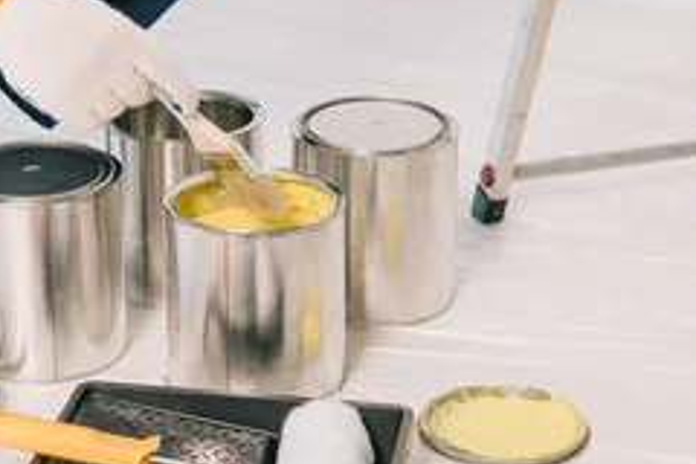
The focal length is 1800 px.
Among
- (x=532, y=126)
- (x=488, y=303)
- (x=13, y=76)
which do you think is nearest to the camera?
(x=13, y=76)

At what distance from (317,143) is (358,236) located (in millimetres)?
108

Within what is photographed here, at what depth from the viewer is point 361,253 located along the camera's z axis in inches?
76.5

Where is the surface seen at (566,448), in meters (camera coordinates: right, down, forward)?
(0.20, 0.20, 1.71)

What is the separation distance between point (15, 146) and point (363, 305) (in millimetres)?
413

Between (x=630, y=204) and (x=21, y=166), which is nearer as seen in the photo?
(x=21, y=166)

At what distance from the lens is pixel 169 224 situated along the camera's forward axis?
1.75 meters

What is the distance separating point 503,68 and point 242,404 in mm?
1186

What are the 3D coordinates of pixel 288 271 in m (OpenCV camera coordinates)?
(-0.06, 0.04, 1.73)

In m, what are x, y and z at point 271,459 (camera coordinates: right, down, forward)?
(-0.07, 0.20, 1.60)

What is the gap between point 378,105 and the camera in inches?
79.8

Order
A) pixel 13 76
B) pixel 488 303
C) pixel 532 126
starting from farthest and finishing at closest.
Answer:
pixel 532 126 → pixel 488 303 → pixel 13 76

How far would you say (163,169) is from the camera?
199cm

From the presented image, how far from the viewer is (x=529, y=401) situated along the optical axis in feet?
5.88

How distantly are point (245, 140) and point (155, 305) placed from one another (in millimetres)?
221

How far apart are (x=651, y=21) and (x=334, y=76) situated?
0.58 meters

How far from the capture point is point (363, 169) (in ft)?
6.23

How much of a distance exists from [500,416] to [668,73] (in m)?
1.09

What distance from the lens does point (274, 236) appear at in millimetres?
1699

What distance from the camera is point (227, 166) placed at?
1847mm

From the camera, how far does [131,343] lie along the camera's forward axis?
1.94 meters

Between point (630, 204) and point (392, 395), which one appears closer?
point (392, 395)
